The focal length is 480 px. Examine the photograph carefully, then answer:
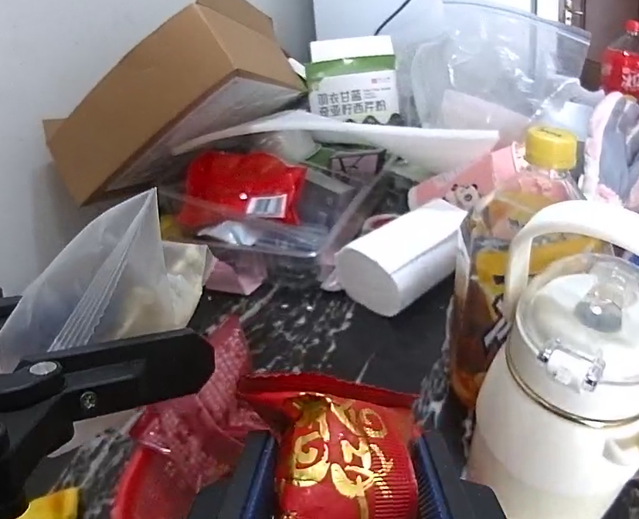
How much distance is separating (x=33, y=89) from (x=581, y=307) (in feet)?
1.941

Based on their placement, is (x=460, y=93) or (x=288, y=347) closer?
(x=288, y=347)

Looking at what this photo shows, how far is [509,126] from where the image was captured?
20.15 inches

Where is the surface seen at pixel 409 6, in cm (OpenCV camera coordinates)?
(16.8, -50.7, 84.0)

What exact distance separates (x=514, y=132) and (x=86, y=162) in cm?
44.6

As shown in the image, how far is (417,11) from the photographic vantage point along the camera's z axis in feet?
2.747

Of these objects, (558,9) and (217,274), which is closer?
(217,274)

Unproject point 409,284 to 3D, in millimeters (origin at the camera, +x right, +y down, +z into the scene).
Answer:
(77, 21, 404)

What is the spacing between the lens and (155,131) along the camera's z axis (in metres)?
0.429

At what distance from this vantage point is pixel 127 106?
0.424m

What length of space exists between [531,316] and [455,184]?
32.0 cm

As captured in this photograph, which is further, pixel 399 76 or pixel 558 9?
pixel 558 9

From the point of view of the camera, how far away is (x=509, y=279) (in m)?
0.206

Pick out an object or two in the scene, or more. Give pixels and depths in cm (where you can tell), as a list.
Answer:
- yellow-capped tea bottle (514, 220)
- dark marble bench (295, 303): 45.8 cm
- red plastic basket (171, 473): 25.7 cm

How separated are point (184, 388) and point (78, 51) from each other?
582 millimetres

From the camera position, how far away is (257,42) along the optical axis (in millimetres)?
506

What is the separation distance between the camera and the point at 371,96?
0.652 metres

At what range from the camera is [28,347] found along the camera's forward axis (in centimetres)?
11.1
